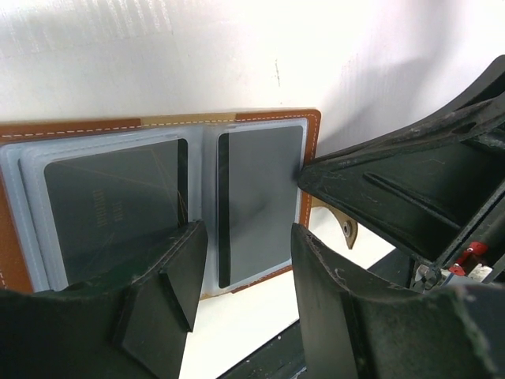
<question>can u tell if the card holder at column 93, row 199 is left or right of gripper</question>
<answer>left</answer>
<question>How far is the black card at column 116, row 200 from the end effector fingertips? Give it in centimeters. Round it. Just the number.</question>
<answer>6</answer>
